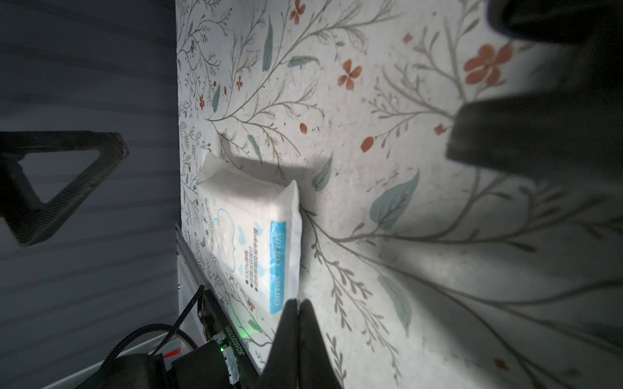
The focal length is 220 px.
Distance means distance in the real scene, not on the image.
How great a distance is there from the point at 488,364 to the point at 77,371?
0.705 m

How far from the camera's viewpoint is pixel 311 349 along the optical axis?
67 mm

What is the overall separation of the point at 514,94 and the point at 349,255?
0.094 metres

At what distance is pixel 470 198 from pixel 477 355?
0.056 m

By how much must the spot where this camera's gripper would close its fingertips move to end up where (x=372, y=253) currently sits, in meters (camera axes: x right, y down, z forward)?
(0.039, -0.019, 0.019)

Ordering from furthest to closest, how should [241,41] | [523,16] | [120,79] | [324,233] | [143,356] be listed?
[120,79], [143,356], [241,41], [324,233], [523,16]

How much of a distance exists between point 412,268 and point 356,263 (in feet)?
0.103

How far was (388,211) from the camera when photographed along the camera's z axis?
10.5 cm

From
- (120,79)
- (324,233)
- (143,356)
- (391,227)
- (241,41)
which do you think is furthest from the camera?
(120,79)

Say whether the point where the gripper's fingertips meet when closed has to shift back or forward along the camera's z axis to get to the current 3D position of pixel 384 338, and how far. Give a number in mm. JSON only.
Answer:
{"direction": "forward", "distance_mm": 18}

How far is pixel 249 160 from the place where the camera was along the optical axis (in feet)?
0.675

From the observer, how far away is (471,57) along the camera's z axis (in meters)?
0.076

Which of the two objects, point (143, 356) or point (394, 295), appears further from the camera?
point (143, 356)

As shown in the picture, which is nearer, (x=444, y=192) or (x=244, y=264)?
(x=444, y=192)

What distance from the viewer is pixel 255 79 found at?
7.21 inches

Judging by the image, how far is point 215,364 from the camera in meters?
0.248

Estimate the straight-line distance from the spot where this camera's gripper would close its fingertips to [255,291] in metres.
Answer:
0.065

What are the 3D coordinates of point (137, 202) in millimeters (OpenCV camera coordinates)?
(-323, 23, 433)

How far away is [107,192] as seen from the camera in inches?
15.67

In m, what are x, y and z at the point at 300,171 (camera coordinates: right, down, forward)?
(0.000, -0.012, 0.151)

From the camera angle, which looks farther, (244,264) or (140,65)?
(140,65)

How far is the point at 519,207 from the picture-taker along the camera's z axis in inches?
2.78

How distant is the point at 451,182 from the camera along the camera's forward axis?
0.277ft

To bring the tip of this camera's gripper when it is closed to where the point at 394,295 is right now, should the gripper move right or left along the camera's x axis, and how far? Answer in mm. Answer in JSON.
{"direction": "right", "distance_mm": 47}

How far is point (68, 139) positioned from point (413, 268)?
0.203 meters

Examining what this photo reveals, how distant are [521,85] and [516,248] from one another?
0.049m

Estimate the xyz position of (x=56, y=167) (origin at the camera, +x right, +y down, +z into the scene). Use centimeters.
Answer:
(-38.7, -3.4, 34.6)
